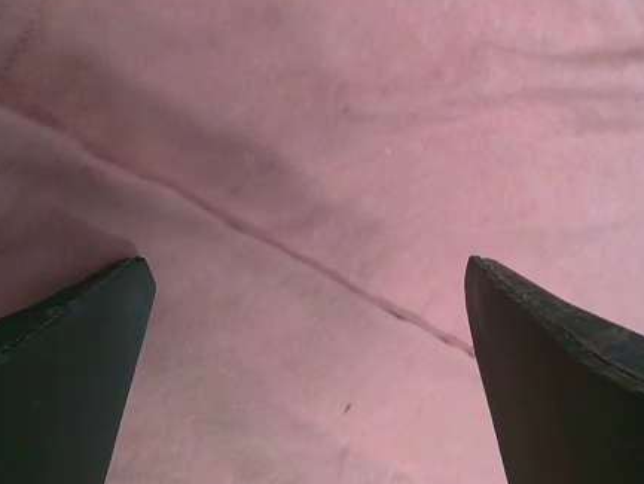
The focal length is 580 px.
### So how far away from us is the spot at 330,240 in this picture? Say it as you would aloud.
nineteen centimetres

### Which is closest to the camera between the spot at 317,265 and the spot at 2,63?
the spot at 2,63

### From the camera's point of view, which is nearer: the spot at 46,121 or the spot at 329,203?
the spot at 46,121

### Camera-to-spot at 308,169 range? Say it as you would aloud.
seventeen centimetres

